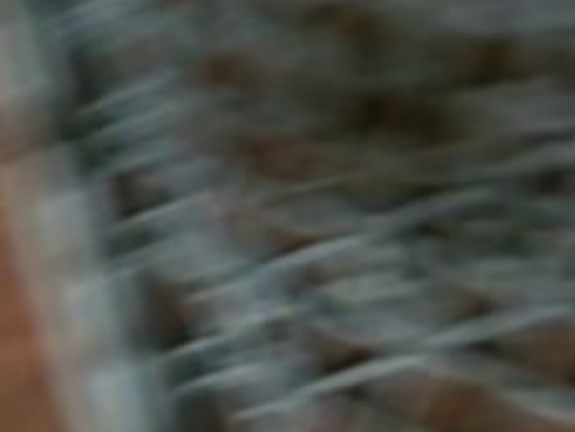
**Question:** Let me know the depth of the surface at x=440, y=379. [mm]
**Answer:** The surface at x=440, y=379 sits about 345 millimeters away.

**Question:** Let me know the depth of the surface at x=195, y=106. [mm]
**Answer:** The surface at x=195, y=106 sits about 402 millimeters away.

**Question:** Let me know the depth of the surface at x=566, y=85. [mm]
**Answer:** The surface at x=566, y=85 sits about 373 millimeters away.

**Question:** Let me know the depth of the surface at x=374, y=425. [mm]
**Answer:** The surface at x=374, y=425 sits about 345 millimeters away.

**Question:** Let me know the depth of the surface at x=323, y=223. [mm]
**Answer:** The surface at x=323, y=223 sits about 369 millimeters away.

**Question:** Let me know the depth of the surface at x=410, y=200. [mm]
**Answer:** The surface at x=410, y=200 sits about 366 millimeters away.

